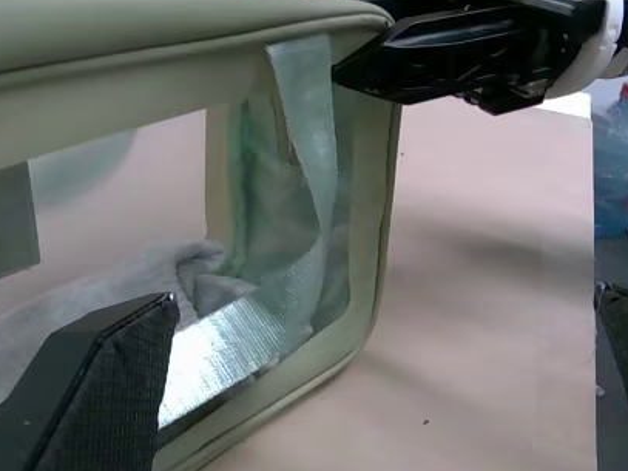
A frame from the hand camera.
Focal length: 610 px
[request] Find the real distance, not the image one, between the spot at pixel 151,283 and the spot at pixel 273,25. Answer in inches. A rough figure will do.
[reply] 7
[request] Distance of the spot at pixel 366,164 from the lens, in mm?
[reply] 239
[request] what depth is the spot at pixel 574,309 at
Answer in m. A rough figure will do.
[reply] 0.33
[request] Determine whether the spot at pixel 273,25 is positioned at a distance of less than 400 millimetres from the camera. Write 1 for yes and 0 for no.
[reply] 1
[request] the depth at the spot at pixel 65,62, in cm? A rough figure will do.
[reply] 13
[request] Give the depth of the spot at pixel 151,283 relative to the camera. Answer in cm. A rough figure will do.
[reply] 30
